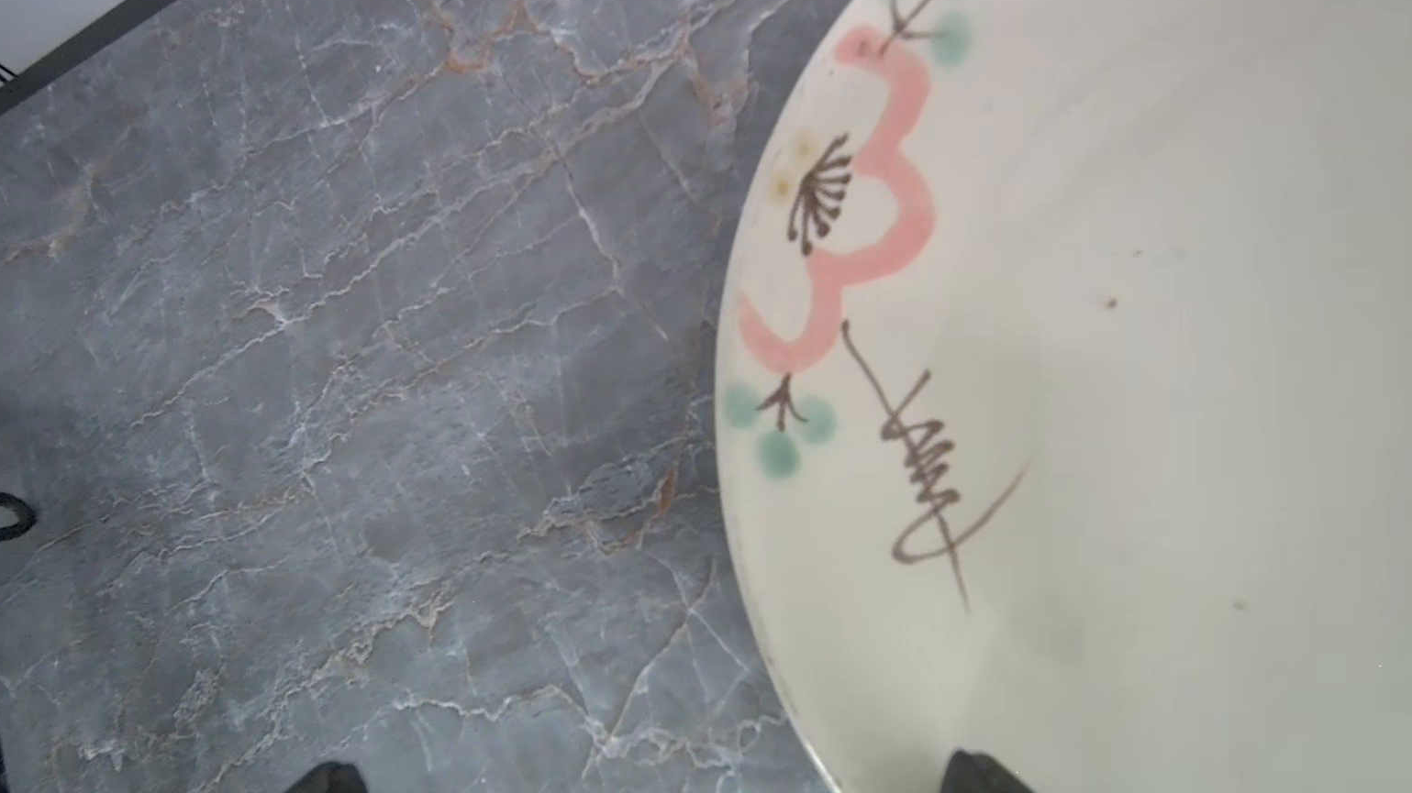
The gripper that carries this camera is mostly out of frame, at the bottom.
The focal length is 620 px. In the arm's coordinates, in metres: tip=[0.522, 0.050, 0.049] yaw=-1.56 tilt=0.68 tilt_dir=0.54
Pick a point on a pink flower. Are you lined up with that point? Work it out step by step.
Pink flower: at (901, 229)
Spot straight below the gripper: (709, 715)
Offset right in the image ~ 0.040 m
Offset up in the image ~ 0.087 m
Image right, in the arm's axes = (cos(yaw), sin(yaw)) = (cos(-1.56), sin(-1.56)) = (0.011, -1.000)
Image up, in the arm's axes = (-sin(yaw), cos(yaw)) = (1.000, 0.011)
Move = offset right * image right + offset up * image up = 0.040 * (0.011, -1.000) + 0.087 * (1.000, 0.011) = (0.087, -0.039) m
Goal = tip + move = (0.522, 0.050) + (0.087, -0.039) = (0.609, 0.011) m
Distance to move = sqrt(0.087**2 + (-0.039)**2) = 0.095 m
Lined up (within 0.02 m)? 0.095 >= 0.02, so no
